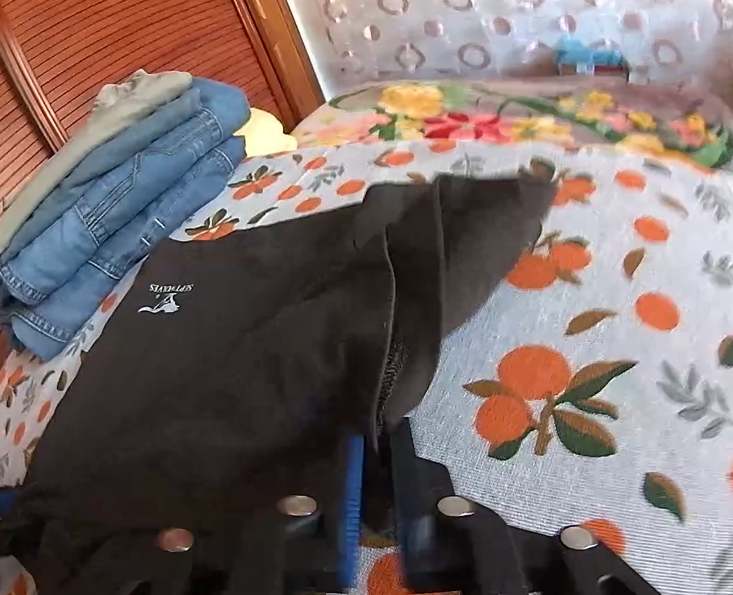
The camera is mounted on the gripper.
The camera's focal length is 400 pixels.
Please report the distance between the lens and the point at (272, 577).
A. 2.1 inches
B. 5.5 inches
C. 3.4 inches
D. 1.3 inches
A

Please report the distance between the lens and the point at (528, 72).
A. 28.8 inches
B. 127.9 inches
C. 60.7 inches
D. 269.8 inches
C

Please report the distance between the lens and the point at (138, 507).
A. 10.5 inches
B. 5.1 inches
B

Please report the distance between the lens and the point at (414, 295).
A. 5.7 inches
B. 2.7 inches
A

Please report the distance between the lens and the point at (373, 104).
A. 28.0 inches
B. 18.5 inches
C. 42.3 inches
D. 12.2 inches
C

